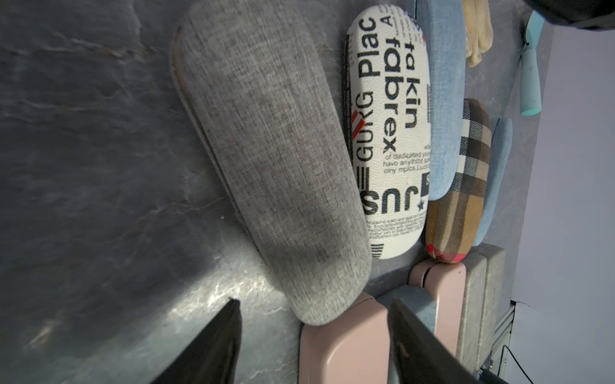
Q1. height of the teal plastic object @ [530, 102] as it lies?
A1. 1.2 inches.

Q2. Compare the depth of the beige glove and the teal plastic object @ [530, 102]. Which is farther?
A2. The teal plastic object.

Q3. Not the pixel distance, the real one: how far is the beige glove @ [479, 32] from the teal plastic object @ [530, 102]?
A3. 7.9 inches.

